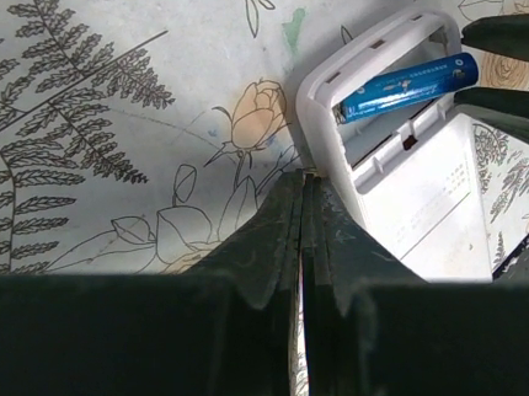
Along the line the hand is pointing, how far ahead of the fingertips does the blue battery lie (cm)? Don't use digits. Two centimetres
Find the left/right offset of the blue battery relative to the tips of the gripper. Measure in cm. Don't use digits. Right by three centimetres
